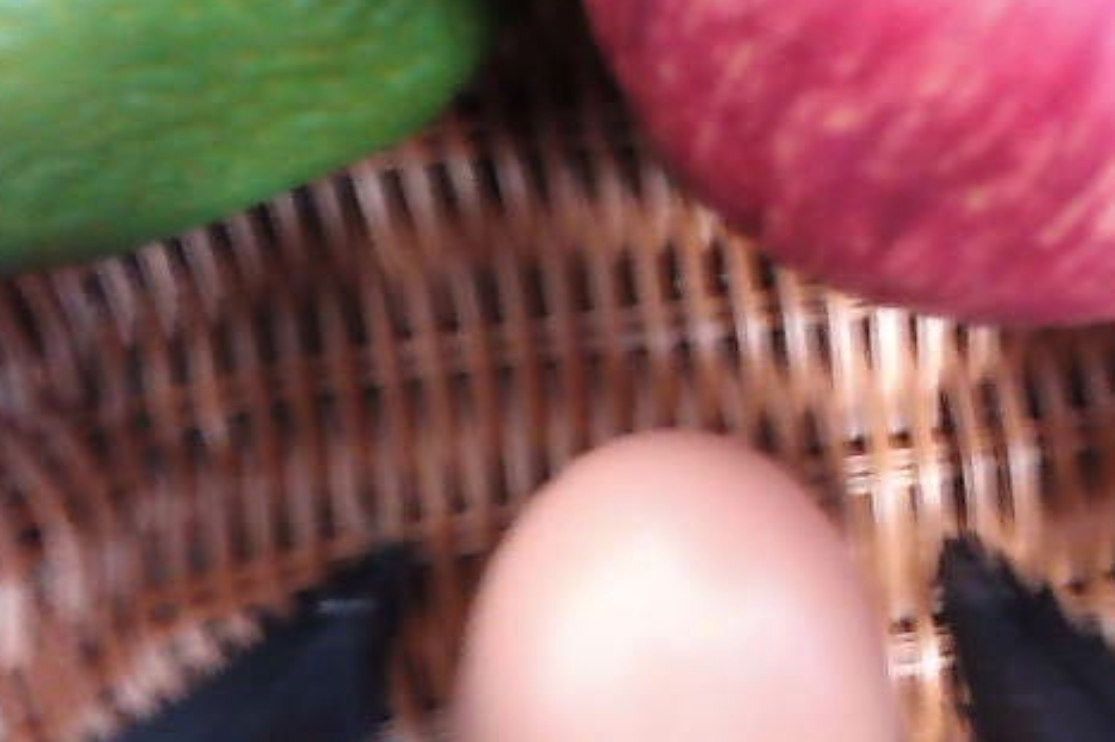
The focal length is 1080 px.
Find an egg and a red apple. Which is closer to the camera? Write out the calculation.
Egg: at (676, 707), depth ~ 9.2 cm
Red apple: at (1015, 27), depth ~ 5.3 cm
Depths: 5.3 < 9.2
Closer: red apple
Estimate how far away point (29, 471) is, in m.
0.12
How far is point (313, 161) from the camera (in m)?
0.10
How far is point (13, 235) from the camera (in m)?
0.09
